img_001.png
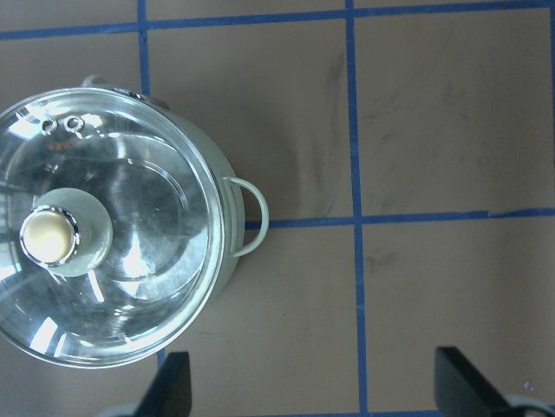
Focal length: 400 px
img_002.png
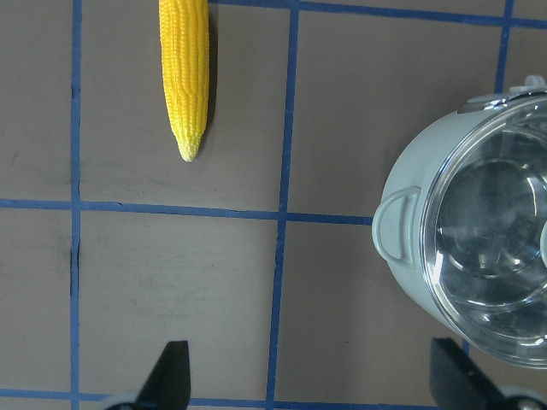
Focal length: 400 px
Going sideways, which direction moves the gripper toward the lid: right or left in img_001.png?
Left.

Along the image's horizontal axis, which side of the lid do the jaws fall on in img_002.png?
Left.

